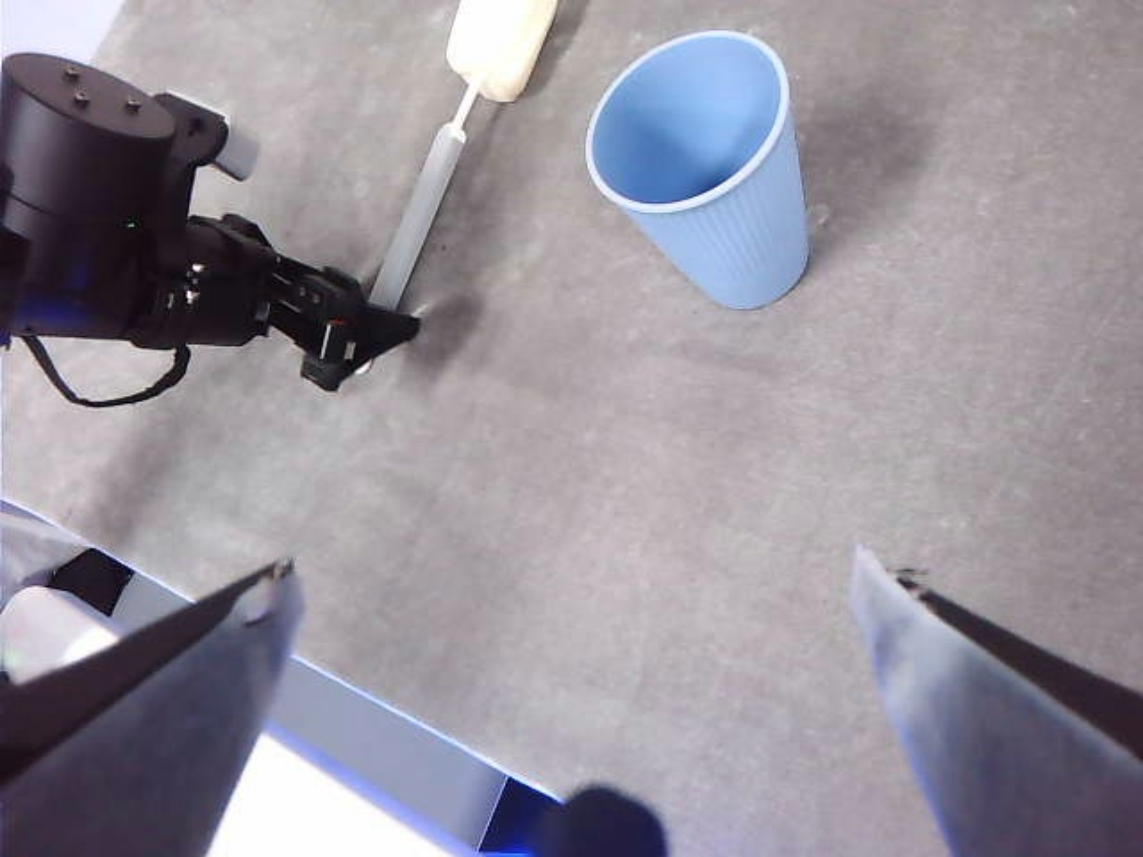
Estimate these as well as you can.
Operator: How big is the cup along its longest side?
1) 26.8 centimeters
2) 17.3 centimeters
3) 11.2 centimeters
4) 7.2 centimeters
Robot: 3
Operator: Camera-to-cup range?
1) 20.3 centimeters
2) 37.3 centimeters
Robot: 2
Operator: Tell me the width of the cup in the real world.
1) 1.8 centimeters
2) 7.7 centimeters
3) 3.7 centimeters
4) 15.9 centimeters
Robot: 2
